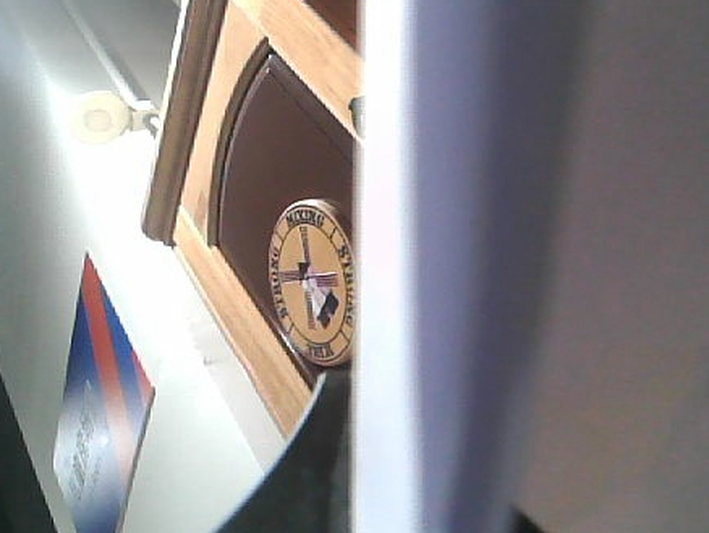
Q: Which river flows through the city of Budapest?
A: The Danube flows through Budapest.
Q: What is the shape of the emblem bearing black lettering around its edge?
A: Round
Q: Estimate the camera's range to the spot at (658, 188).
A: 34.9 cm
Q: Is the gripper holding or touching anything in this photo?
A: It cannot be determined from this view, as no gripper fingers can be clearly identified.
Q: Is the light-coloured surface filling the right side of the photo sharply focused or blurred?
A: Blurred
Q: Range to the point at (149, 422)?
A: 145.1 cm
